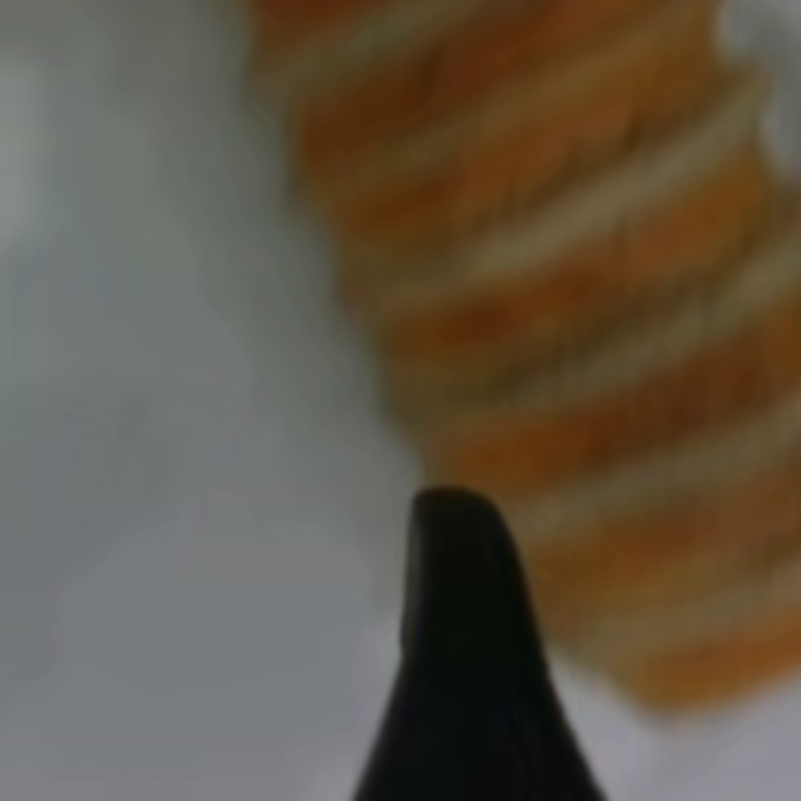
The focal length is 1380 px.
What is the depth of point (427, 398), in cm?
18.6
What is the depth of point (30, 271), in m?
0.22
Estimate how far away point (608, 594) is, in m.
0.19
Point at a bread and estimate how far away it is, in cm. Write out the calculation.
Pixel: (547, 192)
Edges: (337, 279), (762, 92)
Size in the image = sqrt((762 - 337)^2 + (279 - 92)^2) = 464 px
Physical size ≈ 6.2 cm
Distance from the camera = focal length * physical size / size in the image = 1380 * 6.2 / 464 = 18.4 cm
